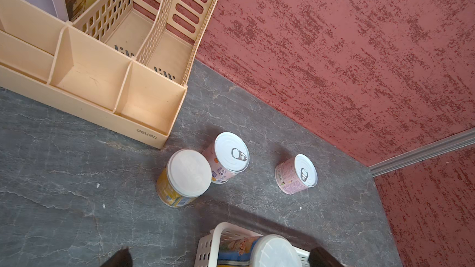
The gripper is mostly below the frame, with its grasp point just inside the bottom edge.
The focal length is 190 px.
Determine whether the gripper is lined up with the yellow can at pixel (183, 177) to a tolerance of 4 cm. Answer yes or no.
No.

What distance separates the yellow can at pixel (183, 177) from the camera? [cm] Number only.
25.1

